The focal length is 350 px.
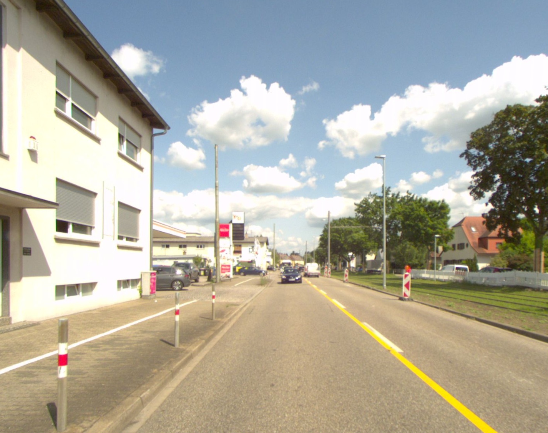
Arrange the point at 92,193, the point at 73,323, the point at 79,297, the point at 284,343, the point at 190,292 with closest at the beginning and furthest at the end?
the point at 284,343, the point at 73,323, the point at 79,297, the point at 92,193, the point at 190,292

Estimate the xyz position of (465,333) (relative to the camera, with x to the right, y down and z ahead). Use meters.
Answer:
(4.78, 2.89, 8.10)

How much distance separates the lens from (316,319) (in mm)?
10110

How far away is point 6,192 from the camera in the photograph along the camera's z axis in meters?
7.86

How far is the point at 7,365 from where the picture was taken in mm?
5269

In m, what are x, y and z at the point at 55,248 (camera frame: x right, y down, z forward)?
(-5.49, 0.87, 9.13)

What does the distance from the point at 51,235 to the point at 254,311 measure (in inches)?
252

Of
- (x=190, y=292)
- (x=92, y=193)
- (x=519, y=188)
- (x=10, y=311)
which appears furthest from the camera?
(x=519, y=188)

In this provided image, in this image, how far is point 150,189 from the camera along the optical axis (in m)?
15.3

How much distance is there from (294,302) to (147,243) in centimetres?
665

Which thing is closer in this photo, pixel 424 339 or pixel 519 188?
pixel 424 339

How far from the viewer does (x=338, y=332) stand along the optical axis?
26.6ft

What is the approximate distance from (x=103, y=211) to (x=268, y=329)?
670cm

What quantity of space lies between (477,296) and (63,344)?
63.0 ft

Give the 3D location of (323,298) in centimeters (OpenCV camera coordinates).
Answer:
(237, 388, 1599)

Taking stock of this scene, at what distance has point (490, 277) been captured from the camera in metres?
24.7

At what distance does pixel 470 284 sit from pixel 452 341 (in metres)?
22.2

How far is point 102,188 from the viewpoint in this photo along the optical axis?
1158cm

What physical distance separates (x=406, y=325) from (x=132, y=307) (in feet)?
30.0

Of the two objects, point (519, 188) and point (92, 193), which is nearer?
point (92, 193)

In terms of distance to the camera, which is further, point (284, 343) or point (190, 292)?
point (190, 292)

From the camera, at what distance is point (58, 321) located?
8.96 m

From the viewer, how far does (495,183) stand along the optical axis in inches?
905
